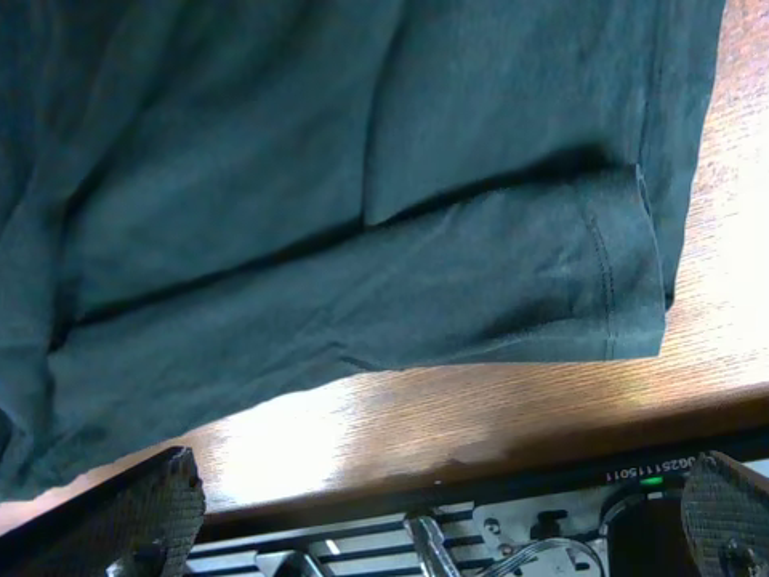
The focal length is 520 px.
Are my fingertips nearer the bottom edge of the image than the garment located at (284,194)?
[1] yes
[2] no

[1]

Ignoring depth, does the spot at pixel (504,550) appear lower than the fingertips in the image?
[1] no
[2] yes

[2]

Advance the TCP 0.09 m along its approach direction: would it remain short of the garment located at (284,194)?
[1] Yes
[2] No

[1]

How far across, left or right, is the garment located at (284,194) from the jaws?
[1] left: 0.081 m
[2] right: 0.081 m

[1]

